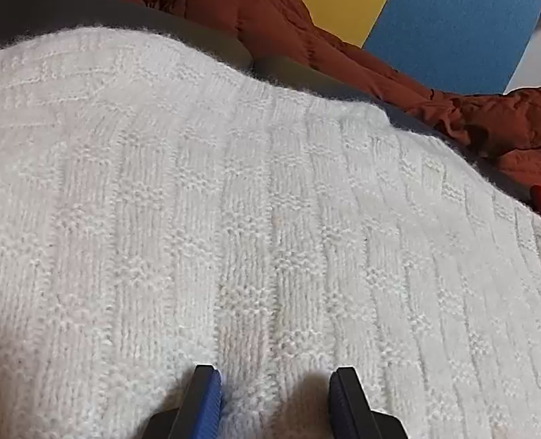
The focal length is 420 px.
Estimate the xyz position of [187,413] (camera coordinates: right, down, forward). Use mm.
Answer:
(-19, 44, 87)

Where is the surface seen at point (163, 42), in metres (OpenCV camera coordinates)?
(-0.054, -0.091, 0.197)

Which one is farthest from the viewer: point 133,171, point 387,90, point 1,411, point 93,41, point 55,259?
point 387,90

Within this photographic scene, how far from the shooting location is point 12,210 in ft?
0.362

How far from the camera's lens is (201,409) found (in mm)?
89

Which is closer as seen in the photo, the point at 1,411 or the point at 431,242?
the point at 1,411

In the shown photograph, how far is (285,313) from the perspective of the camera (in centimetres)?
13.2

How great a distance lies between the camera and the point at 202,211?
0.147 metres

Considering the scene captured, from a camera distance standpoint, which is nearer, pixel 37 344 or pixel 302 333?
pixel 37 344

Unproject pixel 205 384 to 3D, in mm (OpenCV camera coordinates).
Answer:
(-16, 41, 99)

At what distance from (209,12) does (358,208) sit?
17.69 inches

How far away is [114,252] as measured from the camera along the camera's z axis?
12.0 cm

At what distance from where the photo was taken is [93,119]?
15.0 cm

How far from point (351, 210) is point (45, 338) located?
132 mm

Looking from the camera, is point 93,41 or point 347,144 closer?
point 93,41

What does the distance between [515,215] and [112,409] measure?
27.1 cm

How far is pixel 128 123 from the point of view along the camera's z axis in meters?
0.157

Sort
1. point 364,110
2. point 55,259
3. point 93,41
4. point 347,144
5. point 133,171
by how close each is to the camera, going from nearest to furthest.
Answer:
point 55,259 < point 133,171 < point 93,41 < point 347,144 < point 364,110

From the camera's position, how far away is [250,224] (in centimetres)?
15.4

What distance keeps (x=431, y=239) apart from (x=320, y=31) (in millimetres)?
562

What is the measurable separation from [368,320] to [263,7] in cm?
51.5

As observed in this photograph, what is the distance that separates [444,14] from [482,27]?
0.354 feet

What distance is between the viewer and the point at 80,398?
9.0 cm
